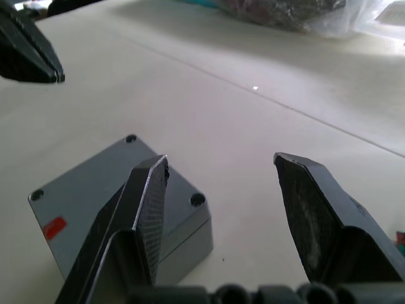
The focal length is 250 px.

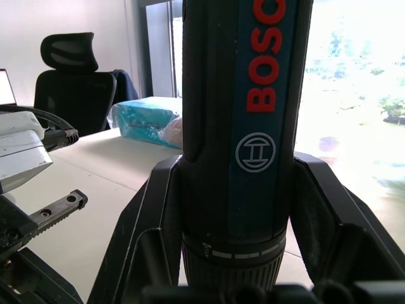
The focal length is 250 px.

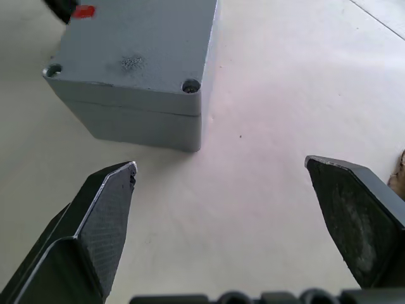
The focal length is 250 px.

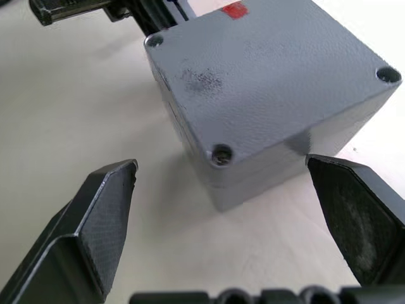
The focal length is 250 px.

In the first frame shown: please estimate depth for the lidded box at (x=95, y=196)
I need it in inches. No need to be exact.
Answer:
5 inches
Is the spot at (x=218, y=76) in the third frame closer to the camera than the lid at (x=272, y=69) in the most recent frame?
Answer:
no
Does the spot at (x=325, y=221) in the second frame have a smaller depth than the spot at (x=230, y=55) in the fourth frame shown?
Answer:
yes
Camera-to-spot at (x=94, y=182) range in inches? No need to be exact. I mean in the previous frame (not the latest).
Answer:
3 inches
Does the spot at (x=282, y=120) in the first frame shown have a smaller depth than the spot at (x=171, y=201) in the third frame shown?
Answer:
no
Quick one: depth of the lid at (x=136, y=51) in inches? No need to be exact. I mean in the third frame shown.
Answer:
4 inches
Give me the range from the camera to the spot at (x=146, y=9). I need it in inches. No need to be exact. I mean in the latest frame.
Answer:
5 inches
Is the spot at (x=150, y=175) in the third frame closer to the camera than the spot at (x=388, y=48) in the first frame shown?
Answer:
yes
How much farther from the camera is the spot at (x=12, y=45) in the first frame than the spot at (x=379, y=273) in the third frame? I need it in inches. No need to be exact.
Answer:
2 inches
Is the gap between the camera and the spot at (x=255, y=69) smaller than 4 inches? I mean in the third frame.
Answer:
no
